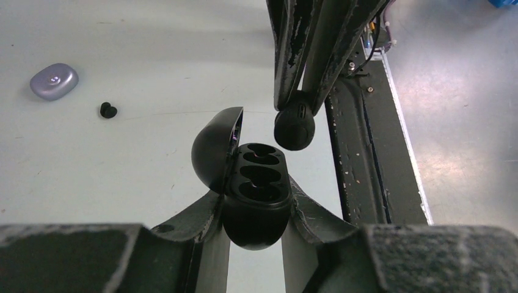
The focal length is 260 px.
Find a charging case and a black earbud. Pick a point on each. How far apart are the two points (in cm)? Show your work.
Charging case: at (255, 189), depth: about 10.1 cm
Black earbud: at (294, 127), depth: about 10.2 cm
Gap in the image plane: about 2.8 cm
Depth gap = 10.2 - 10.1 = 0.1 cm
Straight-line distance = sqrt(gap in the image plane^2 + depth gap^2) = sqrt(2.8^2 + 0.1^2) = 2.8 cm
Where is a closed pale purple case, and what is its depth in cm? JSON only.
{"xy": [54, 81], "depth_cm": 38.9}
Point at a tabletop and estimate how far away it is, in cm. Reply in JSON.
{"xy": [153, 54], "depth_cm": 45.6}
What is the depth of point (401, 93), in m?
0.475
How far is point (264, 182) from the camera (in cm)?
10.6
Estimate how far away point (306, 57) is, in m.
0.092
